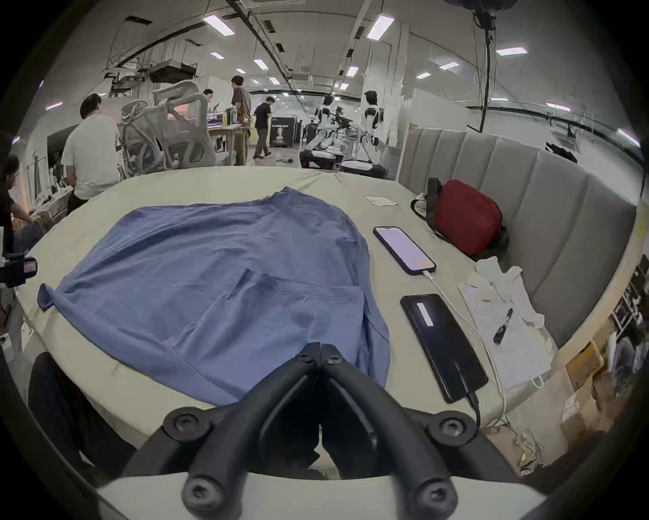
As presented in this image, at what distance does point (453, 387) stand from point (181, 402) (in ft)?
0.928

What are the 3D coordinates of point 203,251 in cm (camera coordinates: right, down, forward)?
(-21.0, -1.5, 29.1)

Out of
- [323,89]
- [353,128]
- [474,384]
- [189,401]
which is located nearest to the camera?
[189,401]

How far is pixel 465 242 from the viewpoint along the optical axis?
0.411 meters

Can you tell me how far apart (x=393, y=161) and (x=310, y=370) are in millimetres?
3592

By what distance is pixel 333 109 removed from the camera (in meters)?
2.973

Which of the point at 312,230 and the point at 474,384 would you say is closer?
the point at 474,384

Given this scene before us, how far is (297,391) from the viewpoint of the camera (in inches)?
2.63

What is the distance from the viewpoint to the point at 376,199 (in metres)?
0.651

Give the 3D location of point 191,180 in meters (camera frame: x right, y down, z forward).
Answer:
(-0.584, -0.350, 0.669)

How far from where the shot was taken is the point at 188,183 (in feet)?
2.092

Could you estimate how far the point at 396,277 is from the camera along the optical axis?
0.315 metres

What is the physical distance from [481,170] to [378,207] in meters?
0.374

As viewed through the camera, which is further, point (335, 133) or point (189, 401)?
point (335, 133)

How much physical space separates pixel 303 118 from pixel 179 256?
693.4 cm

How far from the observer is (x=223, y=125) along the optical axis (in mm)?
1514

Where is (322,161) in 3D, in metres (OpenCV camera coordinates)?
(-0.046, -1.868, 3.337)

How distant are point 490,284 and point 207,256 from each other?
1.809ft

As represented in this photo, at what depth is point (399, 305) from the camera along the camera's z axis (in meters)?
0.261

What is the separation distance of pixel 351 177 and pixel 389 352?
2.914 feet

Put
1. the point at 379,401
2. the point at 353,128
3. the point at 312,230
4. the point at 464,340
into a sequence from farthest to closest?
the point at 353,128 → the point at 312,230 → the point at 464,340 → the point at 379,401

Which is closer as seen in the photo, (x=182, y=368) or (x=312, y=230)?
(x=182, y=368)

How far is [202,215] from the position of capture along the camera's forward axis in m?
0.380
